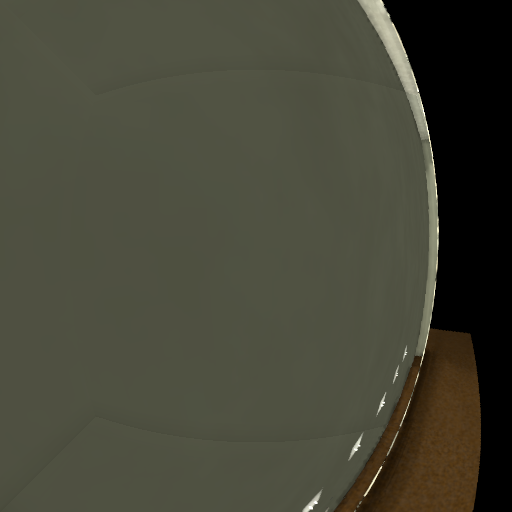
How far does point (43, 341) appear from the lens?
61mm

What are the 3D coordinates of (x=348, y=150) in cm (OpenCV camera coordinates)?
(11.2, -12.7, 25.2)

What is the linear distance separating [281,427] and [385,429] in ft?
6.019

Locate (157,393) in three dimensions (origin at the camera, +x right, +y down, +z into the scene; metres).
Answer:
(-0.049, 0.069, 0.098)

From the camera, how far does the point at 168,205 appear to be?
10.1 centimetres

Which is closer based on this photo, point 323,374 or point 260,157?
point 260,157

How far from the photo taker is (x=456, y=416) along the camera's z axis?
1.108 meters

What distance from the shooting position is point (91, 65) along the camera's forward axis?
2.46 inches

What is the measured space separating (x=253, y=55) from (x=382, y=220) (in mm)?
338

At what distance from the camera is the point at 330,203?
0.216m

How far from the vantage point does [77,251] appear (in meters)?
0.073

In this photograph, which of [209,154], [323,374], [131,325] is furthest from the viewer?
[323,374]

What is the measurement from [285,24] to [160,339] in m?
0.292

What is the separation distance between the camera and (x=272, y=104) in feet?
0.490

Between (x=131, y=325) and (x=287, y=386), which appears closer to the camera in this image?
(x=131, y=325)

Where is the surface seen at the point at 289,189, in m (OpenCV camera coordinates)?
(0.024, -0.048, 0.167)

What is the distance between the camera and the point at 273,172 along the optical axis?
153 millimetres

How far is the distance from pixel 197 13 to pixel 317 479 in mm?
640

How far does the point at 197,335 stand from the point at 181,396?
0.037 m

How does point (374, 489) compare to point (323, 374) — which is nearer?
point (323, 374)

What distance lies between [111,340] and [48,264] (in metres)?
0.041

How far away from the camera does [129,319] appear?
9.0 centimetres

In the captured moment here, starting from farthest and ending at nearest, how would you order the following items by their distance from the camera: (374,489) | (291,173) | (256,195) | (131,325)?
(374,489) > (291,173) > (256,195) > (131,325)
